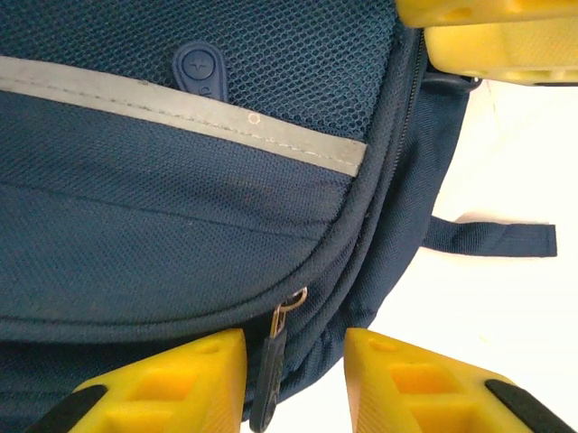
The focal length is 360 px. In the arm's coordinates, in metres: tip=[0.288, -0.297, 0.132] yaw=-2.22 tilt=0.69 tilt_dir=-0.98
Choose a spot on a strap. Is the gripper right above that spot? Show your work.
Strap: pixel (484, 239)
Going straight down, the gripper lands at: (246, 310)
Error right in the picture ~ 0.163 m
Error up in the picture ~ 0.042 m
Picture right, in the arm's axes = (cos(yaw), sin(yaw)) = (cos(-2.22), sin(-2.22)) = (-0.605, -0.797)
Picture up, in the arm's axes = (-sin(yaw), cos(yaw)) = (0.797, -0.605)
Move = error right * picture right + error up * picture up = 0.163 * (-0.605, -0.797) + 0.042 * (0.797, -0.605) = (-0.065, -0.155) m
Goal = tip + move = (0.288, -0.297) + (-0.065, -0.155) = (0.223, -0.452) m
Length of the move = sqrt((-0.065)**2 + (-0.155)**2) = 0.168 m
Lined up (within 0.02 m)? 0.168 >= 0.02, so no
